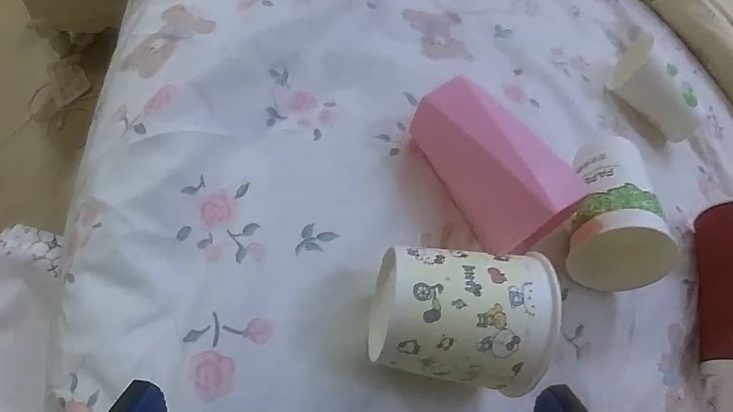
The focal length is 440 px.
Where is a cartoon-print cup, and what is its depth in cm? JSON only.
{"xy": [450, 314], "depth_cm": 16.6}
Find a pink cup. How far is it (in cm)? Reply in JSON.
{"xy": [508, 183], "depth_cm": 19.9}
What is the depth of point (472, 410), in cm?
21.0
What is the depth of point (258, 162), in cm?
23.1
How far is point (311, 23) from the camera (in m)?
0.261
